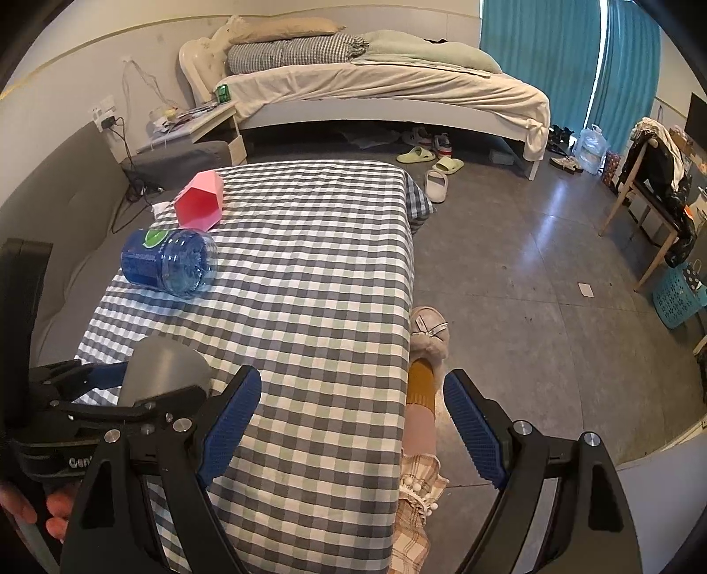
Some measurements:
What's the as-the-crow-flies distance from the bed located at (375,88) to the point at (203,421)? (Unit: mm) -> ~1560 mm
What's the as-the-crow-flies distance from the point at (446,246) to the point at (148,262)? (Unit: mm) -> ~991 mm
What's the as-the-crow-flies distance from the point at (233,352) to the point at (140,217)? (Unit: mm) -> ~912 mm
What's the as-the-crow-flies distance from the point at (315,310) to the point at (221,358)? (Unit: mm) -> ~96 mm
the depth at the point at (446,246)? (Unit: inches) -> ~39.7 in
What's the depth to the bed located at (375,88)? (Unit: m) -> ~1.125 m
